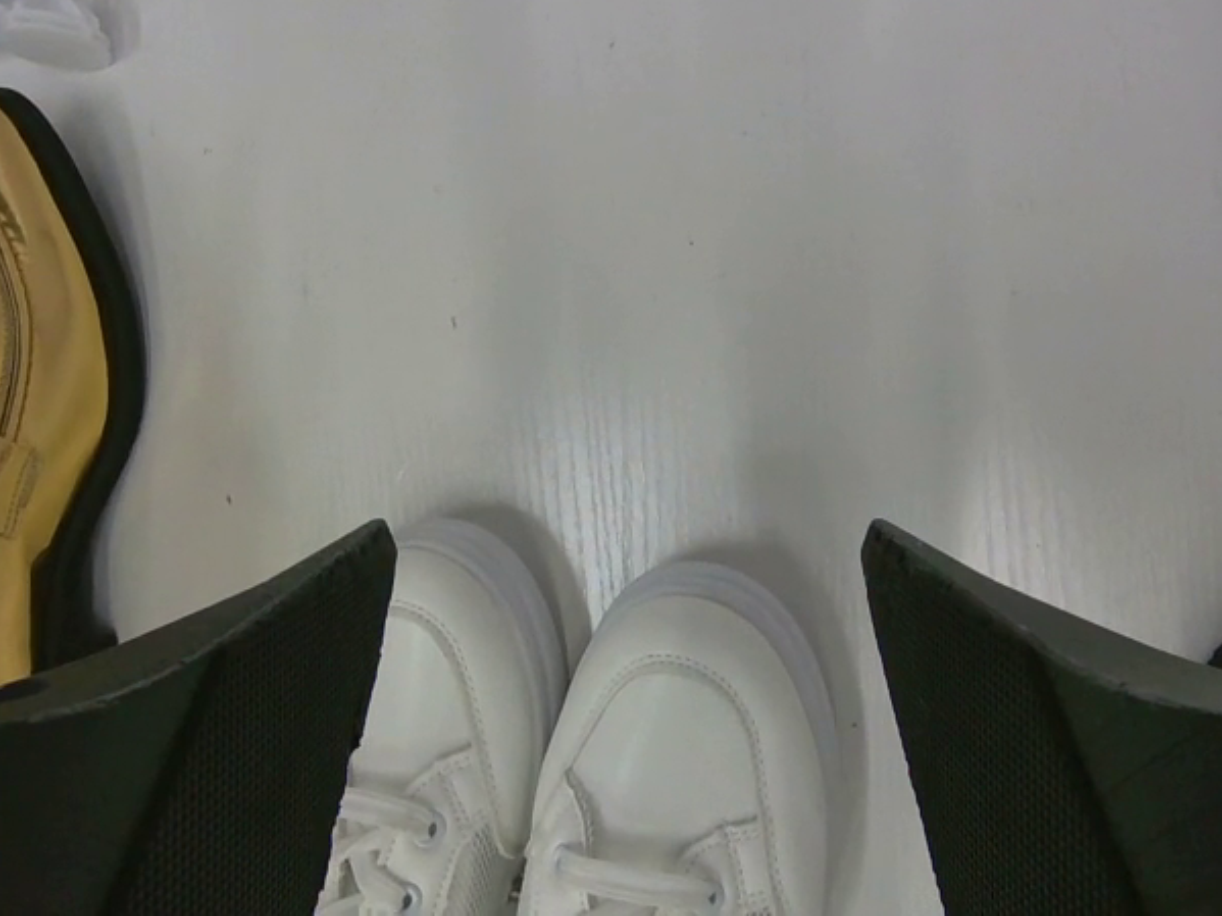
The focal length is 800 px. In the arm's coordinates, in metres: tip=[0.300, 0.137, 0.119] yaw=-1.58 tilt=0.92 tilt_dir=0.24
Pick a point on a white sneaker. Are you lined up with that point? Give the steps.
White sneaker: at (690, 768)
Spot straight below the gripper: (732, 497)
Offset right in the image ≈ -0.003 m
Offset up in the image ≈ -0.069 m
Image right, in the arm's axes = (cos(yaw), sin(yaw)) = (cos(-1.58), sin(-1.58)) = (-0.009, -1.000)
Image up, in the arm's axes = (-sin(yaw), cos(yaw)) = (1.000, -0.009)
Move = offset right × image right + offset up × image up = -0.003 × (-0.009, -1.000) + (-0.069) × (1.000, -0.009) = (-0.069, 0.004) m
Target = tip + move = (0.300, 0.137) + (-0.069, 0.004) = (0.231, 0.141) m
Distance to move = √((-0.069)² + 0.004²) = 0.069 m
Lined up (within 0.02 m)? 0.069 ≥ 0.02, so no
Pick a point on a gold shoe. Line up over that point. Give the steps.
Gold shoe: at (64, 343)
Spot straight below the gripper: (732, 497)
Offset right in the image ≈ -0.241 m
Offset up in the image ≈ 0.055 m
Image right, in the arm's axes = (cos(yaw), sin(yaw)) = (cos(-1.58), sin(-1.58)) = (-0.009, -1.000)
Image up, in the arm's axes = (-sin(yaw), cos(yaw)) = (1.000, -0.009)
Move = offset right × image right + offset up × image up = -0.241 × (-0.009, -1.000) + 0.055 × (1.000, -0.009) = (0.057, 0.241) m
Target = tip + move = (0.300, 0.137) + (0.057, 0.241) = (0.357, 0.378) m
Distance to move = √(0.057² + 0.241²) = 0.248 m
Lined up before moving (within 0.02 m)? 0.248 ≥ 0.02, so no
